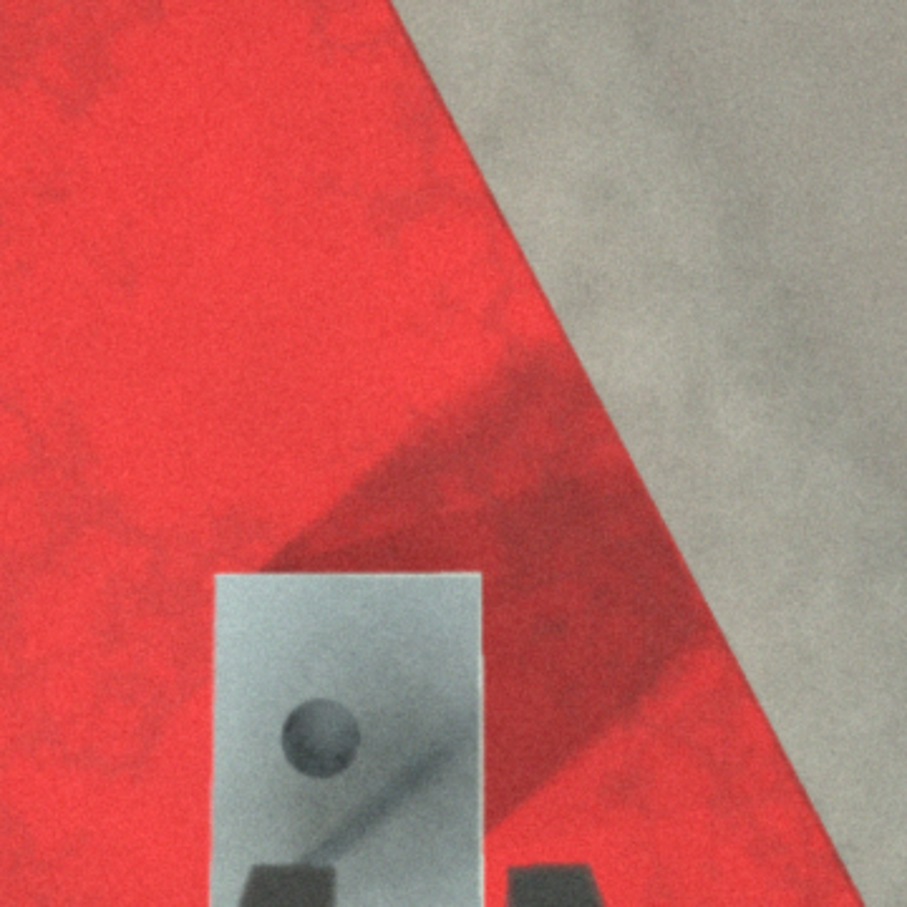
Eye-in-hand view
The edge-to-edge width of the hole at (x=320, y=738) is 0.5 inches.
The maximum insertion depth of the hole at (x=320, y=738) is 1.0 inches.
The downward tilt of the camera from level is 83°.
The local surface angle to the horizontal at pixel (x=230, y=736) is 0°.
